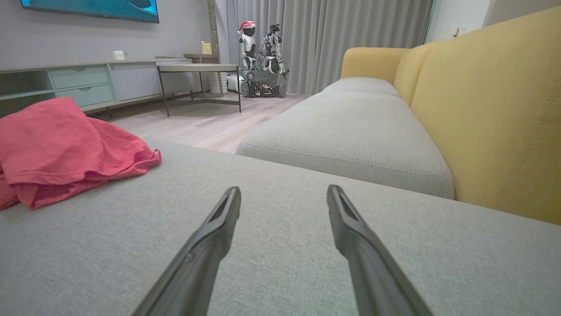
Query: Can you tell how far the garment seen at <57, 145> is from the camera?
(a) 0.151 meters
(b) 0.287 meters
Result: (b) 0.287 meters
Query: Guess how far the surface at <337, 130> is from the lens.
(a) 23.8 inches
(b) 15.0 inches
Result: (a) 23.8 inches
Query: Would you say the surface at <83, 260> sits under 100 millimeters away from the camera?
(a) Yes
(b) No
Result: (b) No
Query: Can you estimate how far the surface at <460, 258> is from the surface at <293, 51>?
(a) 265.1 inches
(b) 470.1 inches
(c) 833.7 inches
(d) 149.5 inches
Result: (d) 149.5 inches
